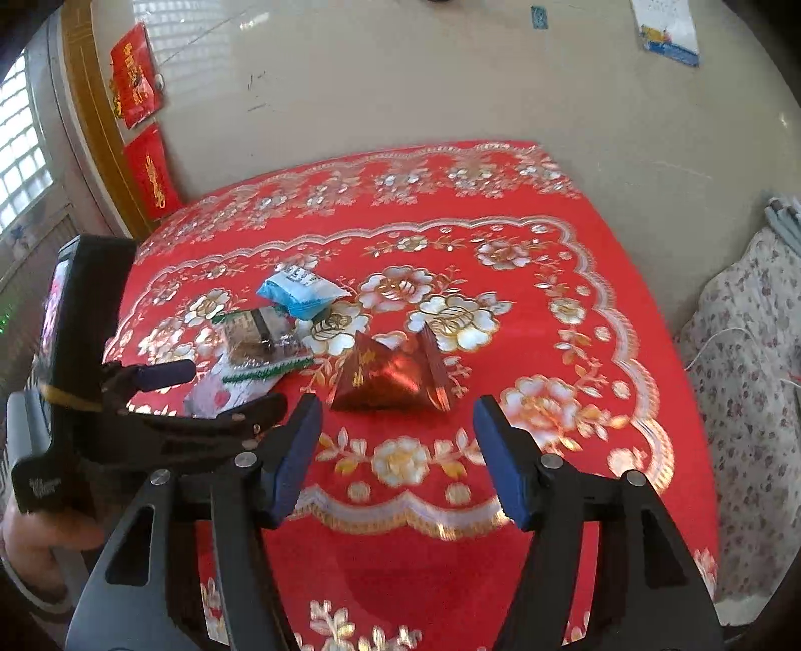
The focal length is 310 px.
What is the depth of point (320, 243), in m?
0.319
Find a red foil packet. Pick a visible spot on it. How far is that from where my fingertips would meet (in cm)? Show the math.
Where the fingertips would meet: at (399, 412), depth ≈ 12.9 cm
Red foil packet: at (396, 376), depth ≈ 15.9 cm
Forward = object depth - fingertip depth = 15.9 - 12.9 = 3.0 cm
Right of the fingertips ≈ -0.1 cm
Down from the fingertips ≈ -1.1 cm
Total distance = sqrt(forward^2 + right^2 + down^2) = sqrt(3.0^2 + (-0.1)^2 + (-1.1)^2) = 3.2 cm
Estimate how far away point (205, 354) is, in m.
0.238
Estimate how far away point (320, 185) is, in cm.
44.6
